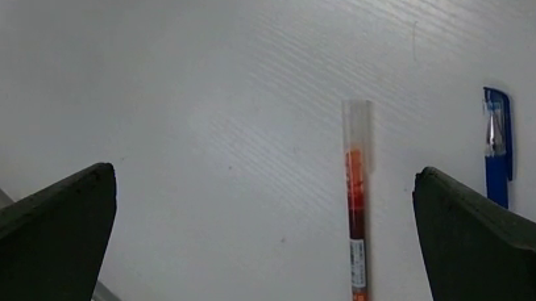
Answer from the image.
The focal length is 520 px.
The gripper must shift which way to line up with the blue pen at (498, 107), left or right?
Right.
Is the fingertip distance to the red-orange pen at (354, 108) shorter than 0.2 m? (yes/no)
Yes.
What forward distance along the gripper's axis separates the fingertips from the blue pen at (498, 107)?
Approx. 0.093 m.
